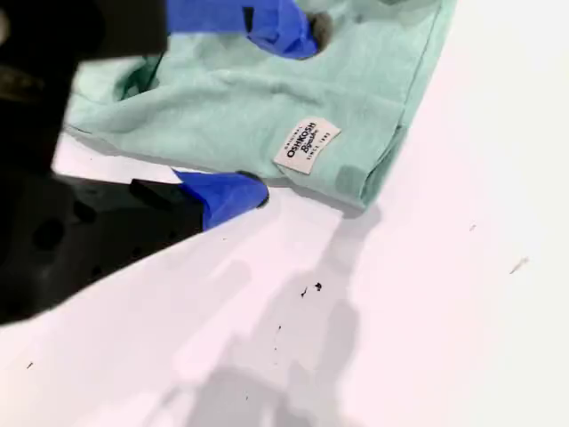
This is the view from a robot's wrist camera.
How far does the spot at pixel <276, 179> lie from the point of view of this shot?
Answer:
I'd estimate 15.9 centimetres.
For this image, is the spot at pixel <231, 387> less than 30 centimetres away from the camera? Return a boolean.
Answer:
true
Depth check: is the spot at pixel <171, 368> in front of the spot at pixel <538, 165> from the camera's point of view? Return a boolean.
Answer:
false
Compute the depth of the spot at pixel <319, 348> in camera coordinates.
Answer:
12.9 centimetres.
